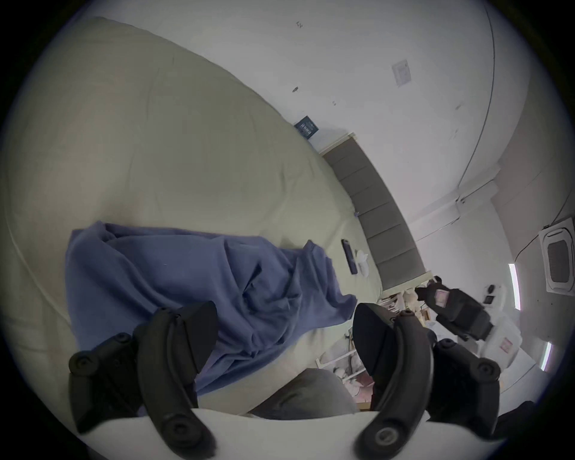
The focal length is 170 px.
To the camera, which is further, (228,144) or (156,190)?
(228,144)

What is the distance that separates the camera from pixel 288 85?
2.574 feet

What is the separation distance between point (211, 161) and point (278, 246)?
192mm

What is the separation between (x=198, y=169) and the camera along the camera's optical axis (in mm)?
220

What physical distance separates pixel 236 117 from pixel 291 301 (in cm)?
45.9

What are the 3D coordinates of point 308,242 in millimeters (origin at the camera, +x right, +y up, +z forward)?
(34, -20, 284)

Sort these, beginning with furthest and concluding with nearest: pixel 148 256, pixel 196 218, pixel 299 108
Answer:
1. pixel 299 108
2. pixel 196 218
3. pixel 148 256

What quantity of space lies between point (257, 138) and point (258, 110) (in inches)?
9.85

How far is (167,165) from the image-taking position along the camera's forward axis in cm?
17.6

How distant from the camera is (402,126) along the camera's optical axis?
3.894 ft

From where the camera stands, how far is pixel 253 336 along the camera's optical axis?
0.158 m

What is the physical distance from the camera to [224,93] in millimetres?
389

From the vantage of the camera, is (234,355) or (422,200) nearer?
(234,355)

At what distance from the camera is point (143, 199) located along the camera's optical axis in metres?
0.137

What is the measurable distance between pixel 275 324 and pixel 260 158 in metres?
0.363

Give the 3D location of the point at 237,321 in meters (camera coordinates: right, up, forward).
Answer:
(-0.051, -0.092, 0.153)

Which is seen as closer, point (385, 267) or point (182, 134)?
point (182, 134)

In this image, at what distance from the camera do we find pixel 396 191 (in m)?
2.223

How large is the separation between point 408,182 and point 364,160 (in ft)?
5.513

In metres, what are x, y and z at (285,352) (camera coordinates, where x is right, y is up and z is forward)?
(-0.003, -0.173, 0.201)

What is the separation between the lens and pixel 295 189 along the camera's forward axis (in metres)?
0.487

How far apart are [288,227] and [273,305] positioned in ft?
0.661

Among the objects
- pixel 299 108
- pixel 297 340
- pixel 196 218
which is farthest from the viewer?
pixel 299 108
